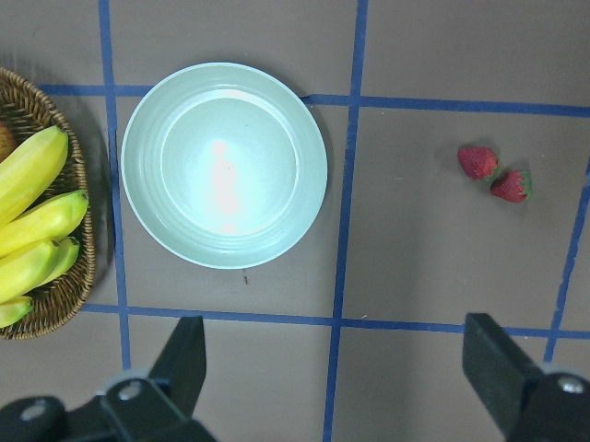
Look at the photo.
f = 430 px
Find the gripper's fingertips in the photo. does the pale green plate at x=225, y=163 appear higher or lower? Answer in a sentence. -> The pale green plate at x=225, y=163 is higher in the photo.
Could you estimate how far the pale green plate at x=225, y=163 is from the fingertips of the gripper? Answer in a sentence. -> Distance from the claw tips to the pale green plate is estimated at 0.298 meters.
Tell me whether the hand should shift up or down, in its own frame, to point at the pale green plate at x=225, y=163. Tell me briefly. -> It's up.
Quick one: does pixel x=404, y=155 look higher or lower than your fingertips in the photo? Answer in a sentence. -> Pixel x=404, y=155 is higher in the photo.
